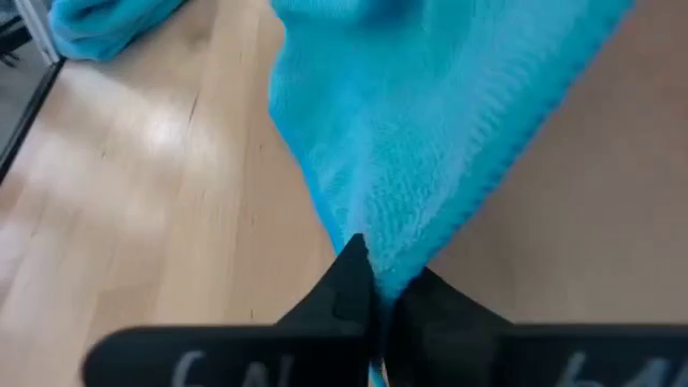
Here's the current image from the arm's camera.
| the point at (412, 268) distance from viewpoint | 3 in |
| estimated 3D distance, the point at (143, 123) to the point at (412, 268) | 10 in |
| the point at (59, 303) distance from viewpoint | 8 in |
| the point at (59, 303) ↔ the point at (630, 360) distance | 11 in |
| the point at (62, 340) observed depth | 8 in |
